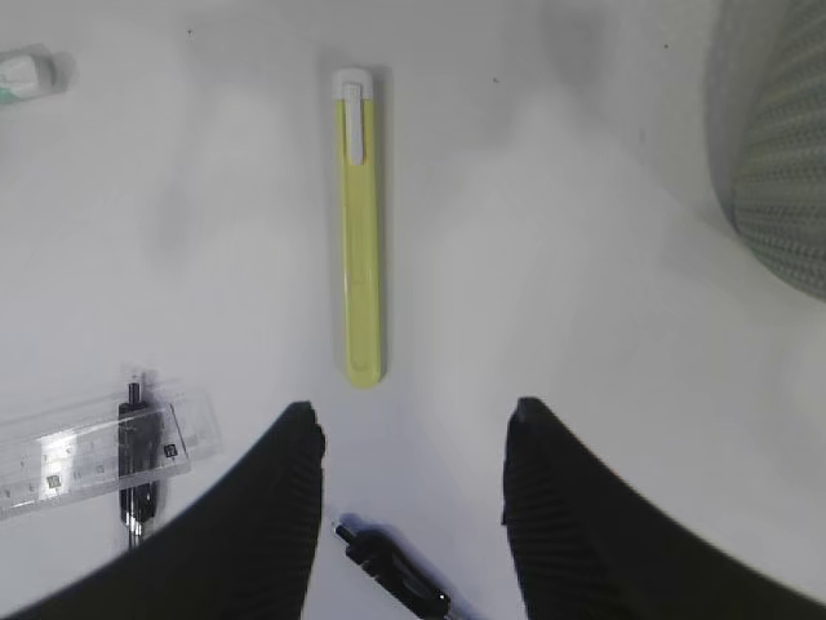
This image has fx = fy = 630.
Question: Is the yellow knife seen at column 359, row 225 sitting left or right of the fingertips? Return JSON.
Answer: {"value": "left"}

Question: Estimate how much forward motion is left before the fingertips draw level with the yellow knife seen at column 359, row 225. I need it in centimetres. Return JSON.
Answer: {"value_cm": 13.9}

